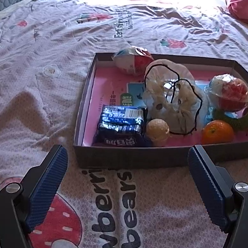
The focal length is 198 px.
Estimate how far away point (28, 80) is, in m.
0.308
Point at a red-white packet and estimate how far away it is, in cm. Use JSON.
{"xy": [133, 61], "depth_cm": 33.3}
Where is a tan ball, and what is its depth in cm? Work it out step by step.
Position in the image: (158, 129)
Endpoints: (150, 121), (165, 141)
Size in the image = sqrt((165 - 150)^2 + (141 - 121)^2) = 25 px
Physical size ≈ 2.9 cm
Distance = focal length * physical size / size in the image = 198 * 2.9 / 25 = 23.0 cm
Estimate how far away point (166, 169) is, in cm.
20.7
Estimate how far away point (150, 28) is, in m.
0.566
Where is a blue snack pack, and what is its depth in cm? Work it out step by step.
Position in the image: (122, 124)
Endpoints: (97, 125), (144, 127)
Size in the image = sqrt((144 - 97)^2 + (127 - 125)^2) = 47 px
Physical size ≈ 5.4 cm
Distance = focal length * physical size / size in the image = 198 * 5.4 / 47 = 22.7 cm
